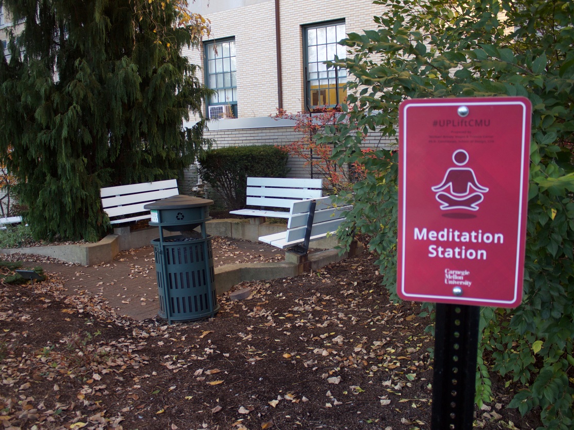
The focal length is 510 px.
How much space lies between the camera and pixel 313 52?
13.0 m

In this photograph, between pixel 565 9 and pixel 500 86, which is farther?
pixel 565 9

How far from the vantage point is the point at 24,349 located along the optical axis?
444cm

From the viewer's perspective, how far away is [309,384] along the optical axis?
406cm

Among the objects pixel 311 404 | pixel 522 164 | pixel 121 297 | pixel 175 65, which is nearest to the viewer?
pixel 522 164

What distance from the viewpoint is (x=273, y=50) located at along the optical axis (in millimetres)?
13339

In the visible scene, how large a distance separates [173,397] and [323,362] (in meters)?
1.31

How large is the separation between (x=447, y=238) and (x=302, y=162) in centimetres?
1057

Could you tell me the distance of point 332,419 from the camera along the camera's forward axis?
11.6 feet

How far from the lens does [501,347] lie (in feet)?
10.2

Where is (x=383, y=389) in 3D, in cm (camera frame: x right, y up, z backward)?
(74, -134, -389)

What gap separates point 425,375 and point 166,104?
7.22 m

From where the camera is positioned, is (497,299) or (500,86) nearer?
(497,299)

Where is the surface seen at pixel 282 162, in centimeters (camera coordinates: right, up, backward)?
(-10, 118, -1147)

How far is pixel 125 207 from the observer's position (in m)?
9.46

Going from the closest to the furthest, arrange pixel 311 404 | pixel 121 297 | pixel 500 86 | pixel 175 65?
pixel 500 86
pixel 311 404
pixel 121 297
pixel 175 65

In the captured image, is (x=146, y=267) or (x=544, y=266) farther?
(x=146, y=267)

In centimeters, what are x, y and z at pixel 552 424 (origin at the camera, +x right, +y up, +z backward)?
(145, -114, -280)

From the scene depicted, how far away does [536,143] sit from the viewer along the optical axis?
79.3 inches

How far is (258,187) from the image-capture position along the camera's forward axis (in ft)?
33.3

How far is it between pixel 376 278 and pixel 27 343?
155 inches

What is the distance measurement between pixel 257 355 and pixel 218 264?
3.41 meters

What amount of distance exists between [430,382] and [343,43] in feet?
8.46
